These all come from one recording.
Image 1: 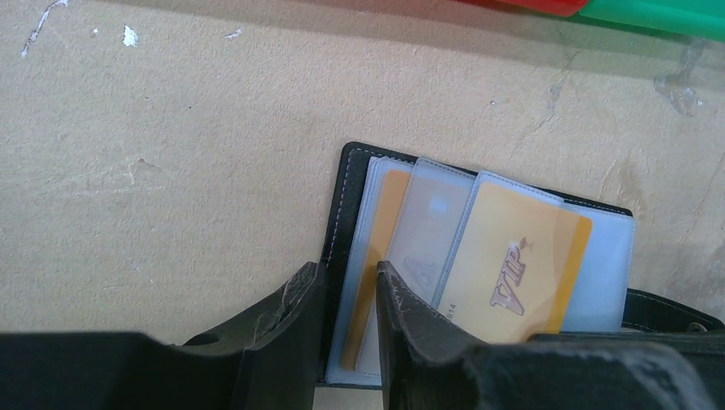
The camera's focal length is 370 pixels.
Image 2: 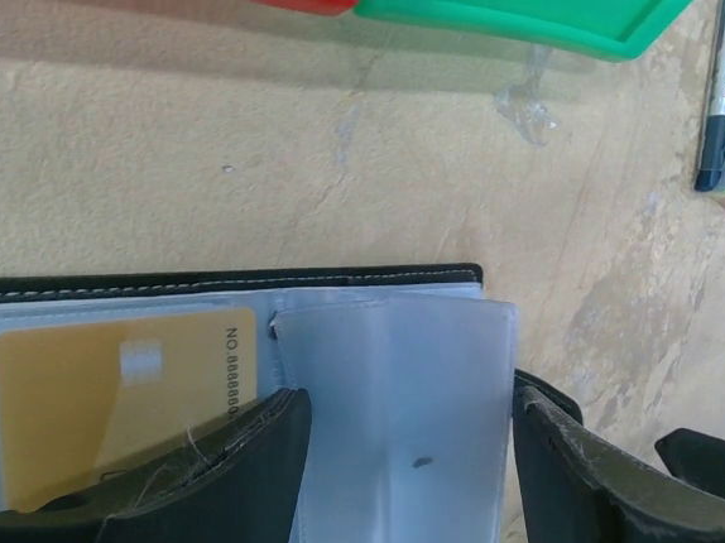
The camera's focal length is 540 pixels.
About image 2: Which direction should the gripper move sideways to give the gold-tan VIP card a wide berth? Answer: right
